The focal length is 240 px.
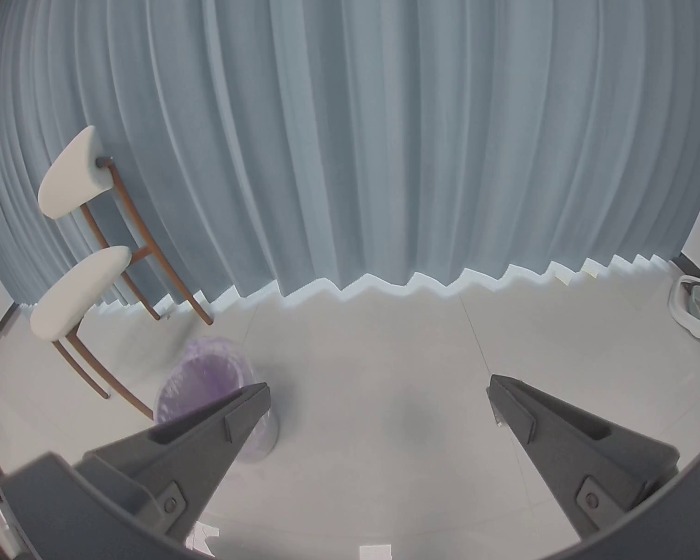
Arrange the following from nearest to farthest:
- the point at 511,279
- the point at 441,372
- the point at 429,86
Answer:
the point at 429,86 < the point at 441,372 < the point at 511,279

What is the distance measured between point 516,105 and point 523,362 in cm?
72.6

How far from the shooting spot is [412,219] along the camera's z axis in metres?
0.687

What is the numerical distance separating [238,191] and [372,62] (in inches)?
21.78

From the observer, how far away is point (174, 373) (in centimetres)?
46.1

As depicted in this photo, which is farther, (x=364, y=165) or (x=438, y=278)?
(x=438, y=278)

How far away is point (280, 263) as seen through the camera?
825 mm

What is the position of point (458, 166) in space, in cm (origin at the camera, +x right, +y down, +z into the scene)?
(28.1, -30.1, 54.8)

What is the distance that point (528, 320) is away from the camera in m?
0.668

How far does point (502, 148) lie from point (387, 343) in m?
0.667

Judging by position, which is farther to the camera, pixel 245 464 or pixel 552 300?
pixel 552 300

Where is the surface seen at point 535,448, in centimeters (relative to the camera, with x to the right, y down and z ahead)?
(6.0, 5.9, 5.6)

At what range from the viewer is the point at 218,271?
0.931 m

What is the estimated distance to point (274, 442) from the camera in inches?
21.32

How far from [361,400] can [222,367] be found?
1.171 ft

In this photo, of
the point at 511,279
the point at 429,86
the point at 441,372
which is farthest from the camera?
the point at 511,279

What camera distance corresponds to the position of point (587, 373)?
1.580 ft

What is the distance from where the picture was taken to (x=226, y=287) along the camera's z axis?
0.983 m

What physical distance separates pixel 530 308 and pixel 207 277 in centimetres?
123.7

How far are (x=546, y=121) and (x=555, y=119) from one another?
3.0cm

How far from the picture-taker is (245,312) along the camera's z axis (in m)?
0.917

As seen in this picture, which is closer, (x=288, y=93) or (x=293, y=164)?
(x=288, y=93)

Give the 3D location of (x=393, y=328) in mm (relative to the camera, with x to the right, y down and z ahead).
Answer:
(139, 158, 767)
